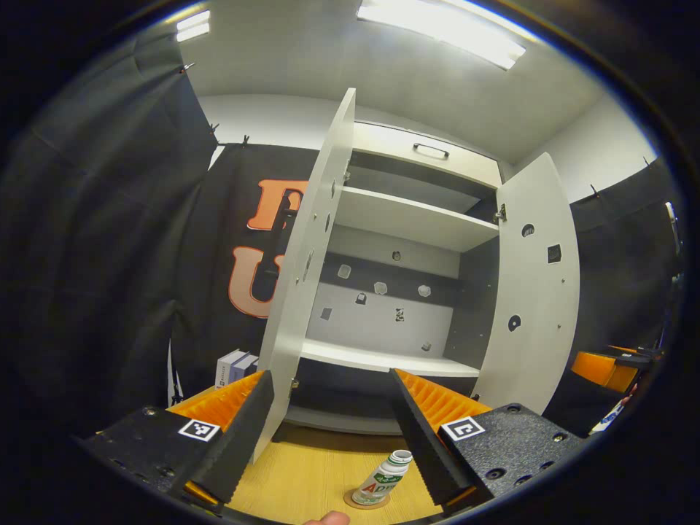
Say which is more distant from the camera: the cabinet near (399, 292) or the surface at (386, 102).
The surface at (386, 102)

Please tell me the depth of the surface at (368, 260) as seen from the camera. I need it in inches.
31.2in

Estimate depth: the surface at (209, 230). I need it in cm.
90.4cm

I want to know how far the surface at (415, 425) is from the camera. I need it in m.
0.081m

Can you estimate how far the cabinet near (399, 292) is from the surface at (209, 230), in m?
0.857m

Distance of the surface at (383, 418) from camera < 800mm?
Yes

